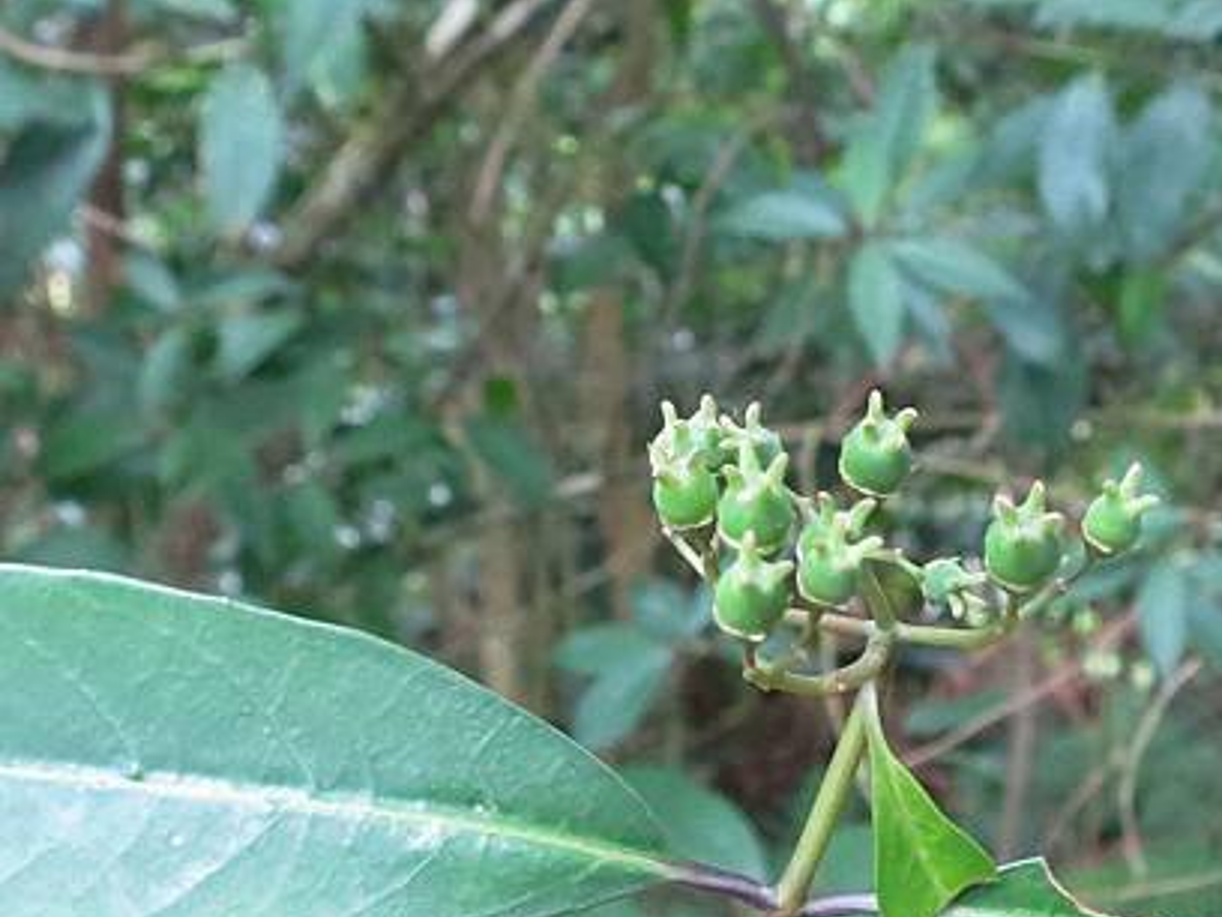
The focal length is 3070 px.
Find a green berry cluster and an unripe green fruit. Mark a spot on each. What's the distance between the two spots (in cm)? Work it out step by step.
Green berry cluster: at (849, 528), depth ≈ 23.4 cm
Unripe green fruit: at (1022, 543), depth ≈ 23.6 cm
Difference across the image ≈ 1.4 cm
Depth difference = 23.6 - 23.4 = 0.2 cm
Total distance = sqrt(difference across the image^2 + depth difference^2) = sqrt(1.4^2 + 0.2^2) = 1.4 cm
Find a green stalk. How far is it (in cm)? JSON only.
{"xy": [825, 810], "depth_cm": 23.6}
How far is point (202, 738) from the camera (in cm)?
24.3
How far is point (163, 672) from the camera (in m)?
0.242
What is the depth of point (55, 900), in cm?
23.6
